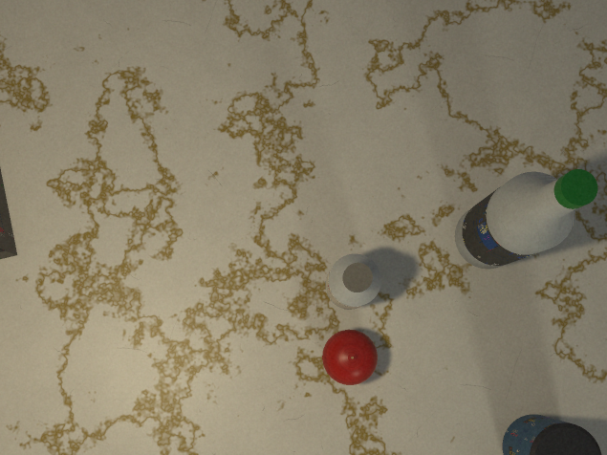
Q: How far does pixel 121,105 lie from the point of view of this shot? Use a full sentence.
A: From the viewpoint of this photo, pixel 121,105 is 0.96 m away.
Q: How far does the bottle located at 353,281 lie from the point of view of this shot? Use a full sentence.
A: From the viewpoint of this photo, the bottle located at 353,281 is 0.81 m away.
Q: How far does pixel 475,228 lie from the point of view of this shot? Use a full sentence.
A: From the viewpoint of this photo, pixel 475,228 is 0.84 m away.
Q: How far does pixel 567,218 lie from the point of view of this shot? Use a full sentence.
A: From the viewpoint of this photo, pixel 567,218 is 0.72 m away.
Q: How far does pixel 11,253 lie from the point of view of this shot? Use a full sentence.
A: From the viewpoint of this photo, pixel 11,253 is 0.91 m away.
